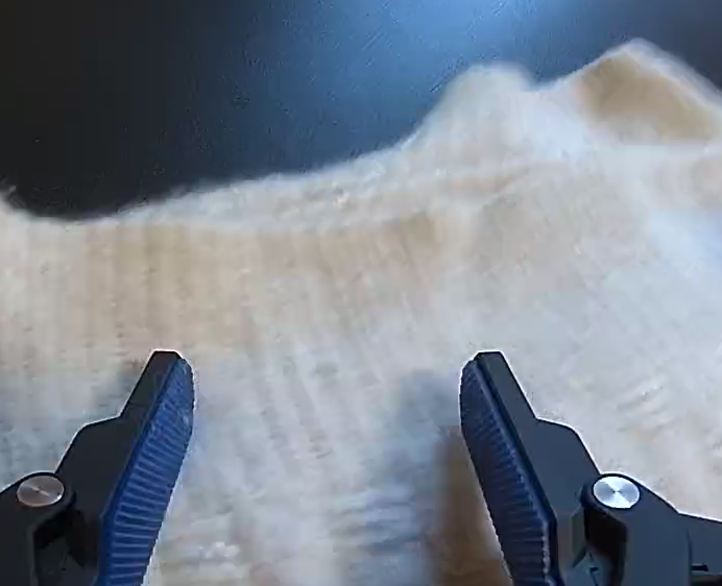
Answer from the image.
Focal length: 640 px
Give me the depth of pixel (x=146, y=111). Report lengths in cm. Digits only.
Answer: 18.8
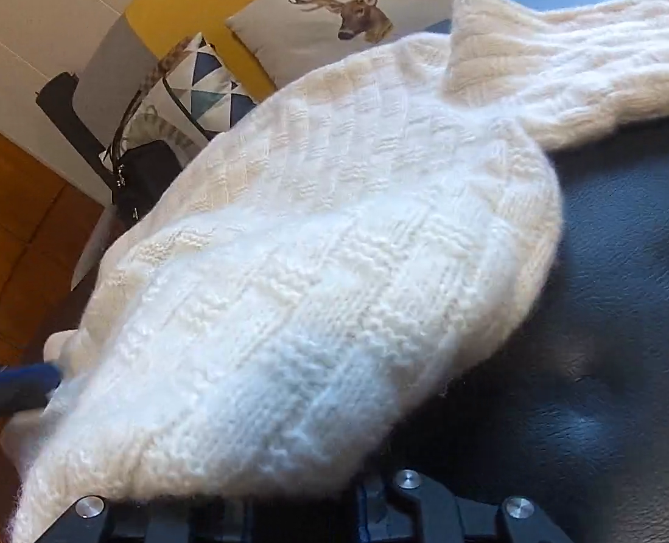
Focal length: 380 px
Give me the depth of pixel (x=17, y=233). Report lengths in cm. Digits only.
Answer: 103.1
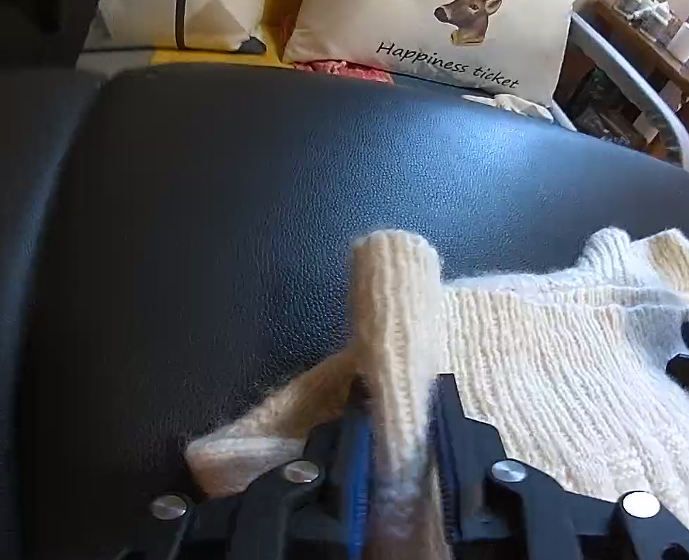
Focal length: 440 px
Give me the depth of pixel (x=487, y=52). Report lengths in cm. Digits only.
Answer: 62.7
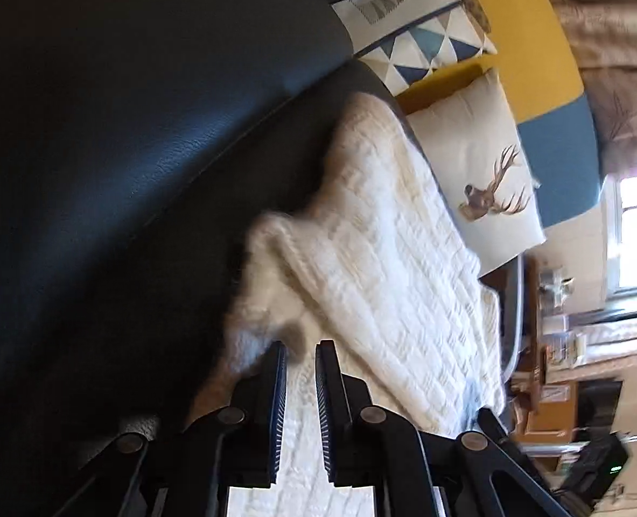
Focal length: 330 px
Give me the depth of pixel (x=177, y=194). Report lengths in cm. Digits only.
Answer: 11.7
